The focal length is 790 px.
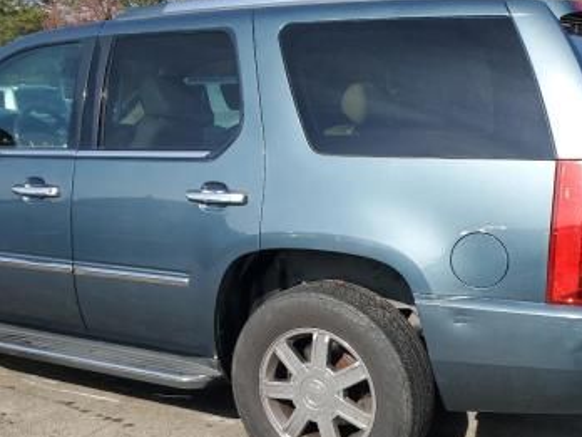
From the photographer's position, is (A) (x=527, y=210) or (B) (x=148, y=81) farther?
(B) (x=148, y=81)

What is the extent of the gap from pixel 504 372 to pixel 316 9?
156cm

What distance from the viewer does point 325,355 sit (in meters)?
3.01

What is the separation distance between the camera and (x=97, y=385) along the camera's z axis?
166 inches

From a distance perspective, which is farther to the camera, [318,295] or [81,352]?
[81,352]

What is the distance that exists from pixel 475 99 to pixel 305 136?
0.65m

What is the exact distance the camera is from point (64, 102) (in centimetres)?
371

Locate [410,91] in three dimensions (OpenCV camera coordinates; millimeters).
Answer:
(436, -464, 2897)

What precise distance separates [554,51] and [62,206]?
2.15 meters

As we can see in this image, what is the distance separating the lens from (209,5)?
346 cm

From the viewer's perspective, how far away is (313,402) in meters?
3.05

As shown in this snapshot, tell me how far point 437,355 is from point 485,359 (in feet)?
0.56

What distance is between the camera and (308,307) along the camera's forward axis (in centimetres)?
298

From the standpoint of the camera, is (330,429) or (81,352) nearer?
(330,429)

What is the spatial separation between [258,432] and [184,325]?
1.77 ft

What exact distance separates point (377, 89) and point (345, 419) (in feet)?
4.13

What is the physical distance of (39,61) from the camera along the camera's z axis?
12.6 feet

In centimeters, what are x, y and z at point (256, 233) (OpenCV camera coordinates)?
(-13, 6, 306)

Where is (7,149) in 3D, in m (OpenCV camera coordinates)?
(-1.39, -0.34, 3.81)

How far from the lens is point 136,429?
366 centimetres

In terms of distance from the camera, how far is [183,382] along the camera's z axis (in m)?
3.31
